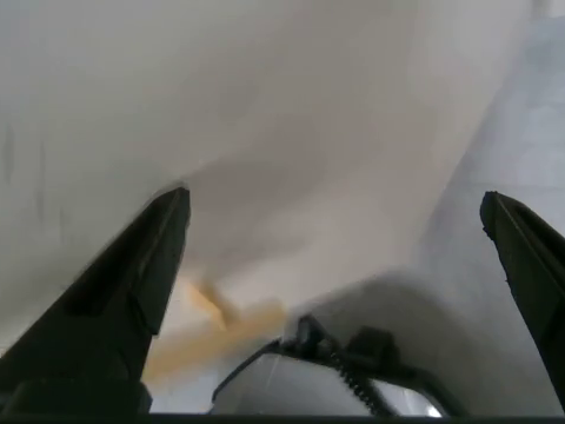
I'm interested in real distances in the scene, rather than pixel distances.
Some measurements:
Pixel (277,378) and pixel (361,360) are 12.3 centimeters apart.
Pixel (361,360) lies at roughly 54.7 centimeters from the camera.
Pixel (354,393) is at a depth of 48.7 centimeters.
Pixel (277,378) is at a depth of 54.5 centimeters.
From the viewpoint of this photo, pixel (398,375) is 52.0 centimeters away.
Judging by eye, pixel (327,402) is 50.5 centimeters from the camera.
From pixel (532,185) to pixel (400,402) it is 40.2 centimeters.
